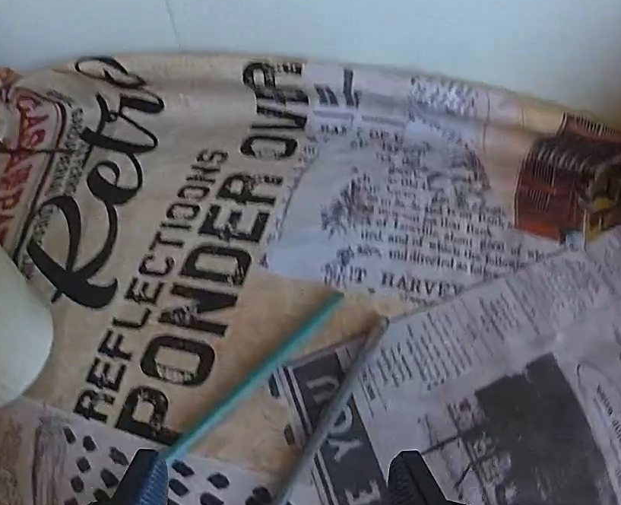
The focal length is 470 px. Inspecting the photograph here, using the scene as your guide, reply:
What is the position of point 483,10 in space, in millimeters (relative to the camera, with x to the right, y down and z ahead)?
(116, -168, 272)

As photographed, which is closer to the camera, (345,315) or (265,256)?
(345,315)

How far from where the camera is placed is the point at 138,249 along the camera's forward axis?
0.289 metres

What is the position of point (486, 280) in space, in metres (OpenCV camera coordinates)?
(0.103, 0.013, 0.263)

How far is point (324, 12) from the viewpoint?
30.4 cm

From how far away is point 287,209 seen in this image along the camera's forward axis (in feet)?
0.990

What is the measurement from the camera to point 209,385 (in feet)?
0.750

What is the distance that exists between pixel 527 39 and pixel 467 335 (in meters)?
0.209

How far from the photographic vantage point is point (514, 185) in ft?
1.025

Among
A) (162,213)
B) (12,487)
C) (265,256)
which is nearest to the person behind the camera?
(12,487)

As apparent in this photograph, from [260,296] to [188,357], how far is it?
5.3 cm

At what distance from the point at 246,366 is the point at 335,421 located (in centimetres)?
5.4

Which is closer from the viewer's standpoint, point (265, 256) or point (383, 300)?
point (383, 300)

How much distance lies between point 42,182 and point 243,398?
0.262 meters

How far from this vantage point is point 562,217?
0.966 feet

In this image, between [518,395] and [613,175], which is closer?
[518,395]

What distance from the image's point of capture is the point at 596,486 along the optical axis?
0.183 meters

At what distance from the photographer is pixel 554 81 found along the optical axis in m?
0.294

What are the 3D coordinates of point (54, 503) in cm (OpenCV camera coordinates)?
(-13.1, 12.3, 18.8)

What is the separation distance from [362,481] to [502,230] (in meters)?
0.181

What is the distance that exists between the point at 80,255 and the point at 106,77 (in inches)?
6.14

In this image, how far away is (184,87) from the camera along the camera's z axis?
350 millimetres

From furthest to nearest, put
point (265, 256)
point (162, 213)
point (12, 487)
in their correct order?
point (162, 213)
point (265, 256)
point (12, 487)
